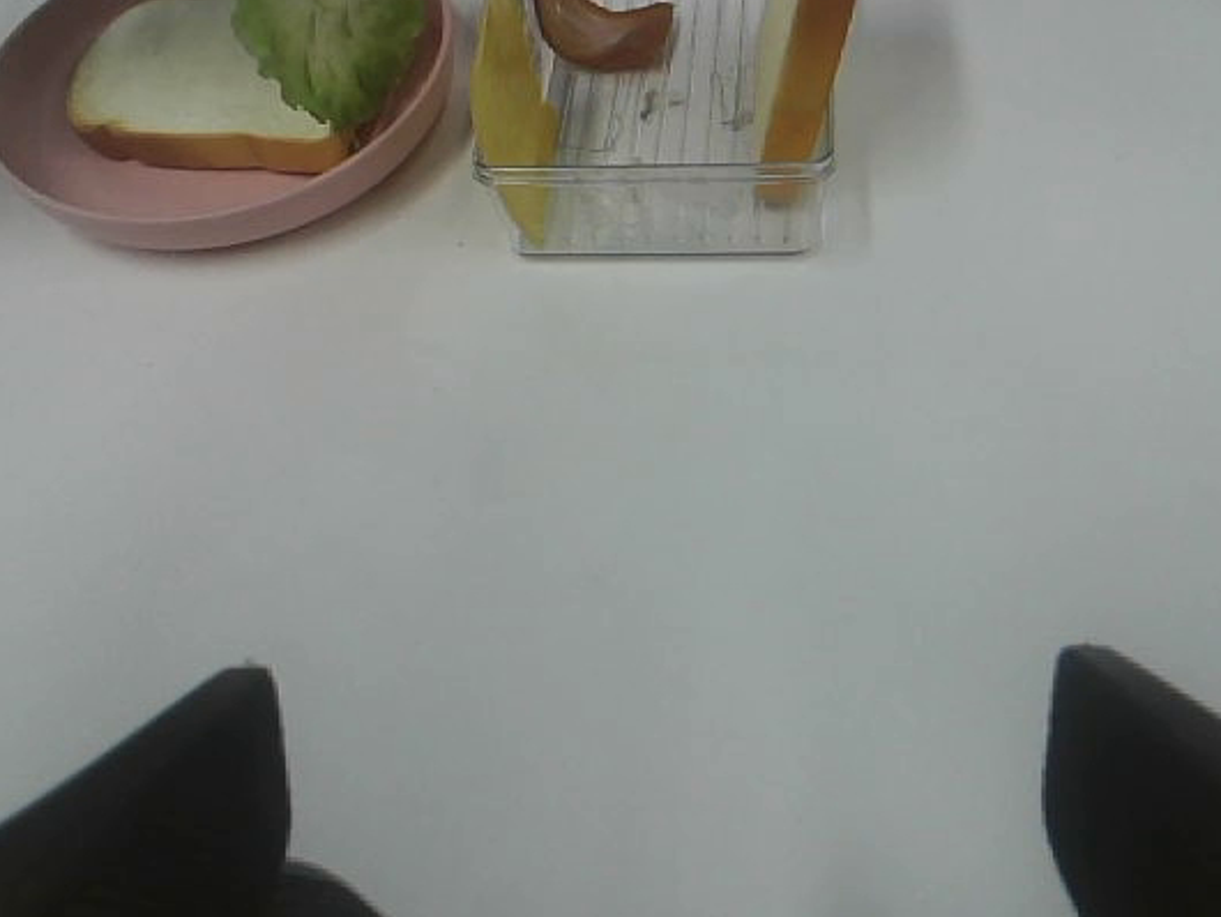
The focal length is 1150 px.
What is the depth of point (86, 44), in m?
0.53
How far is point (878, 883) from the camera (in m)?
0.31
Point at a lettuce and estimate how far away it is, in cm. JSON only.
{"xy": [328, 12], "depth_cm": 46.2}
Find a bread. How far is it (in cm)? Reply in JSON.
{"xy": [171, 93], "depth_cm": 48.7}
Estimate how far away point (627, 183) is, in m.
0.42
